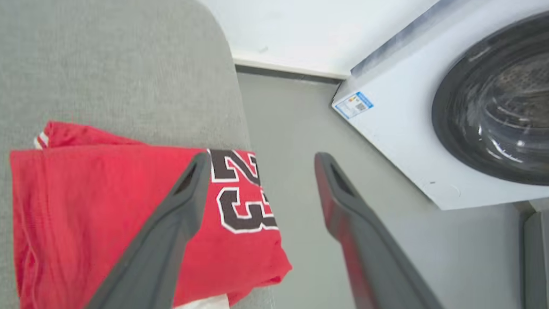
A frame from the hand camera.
Q1. Distance of the surface at (287, 91) from the lens (centimetres)? Leave out the unit.
A1. 89.4

Q2. Which is nearest the camera out of the surface at (218, 47) and the surface at (250, 36)?
A2. surface at (218, 47)

Q3. depth from camera for the surface at (13, 59)
Use centimetres. Leave out the unit.
A3. 17.6

